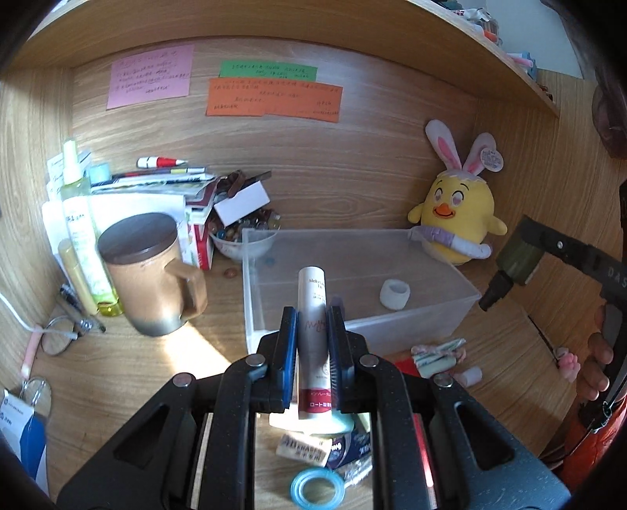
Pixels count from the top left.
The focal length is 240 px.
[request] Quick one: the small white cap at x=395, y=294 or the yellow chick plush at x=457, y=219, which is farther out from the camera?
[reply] yellow chick plush
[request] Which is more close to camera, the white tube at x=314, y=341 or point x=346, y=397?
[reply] point x=346, y=397
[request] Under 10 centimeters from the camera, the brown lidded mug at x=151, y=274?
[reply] no
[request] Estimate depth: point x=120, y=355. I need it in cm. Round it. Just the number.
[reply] 18
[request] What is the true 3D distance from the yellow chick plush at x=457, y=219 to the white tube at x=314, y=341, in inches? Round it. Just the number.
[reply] 14
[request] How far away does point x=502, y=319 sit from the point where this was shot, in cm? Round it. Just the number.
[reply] 30
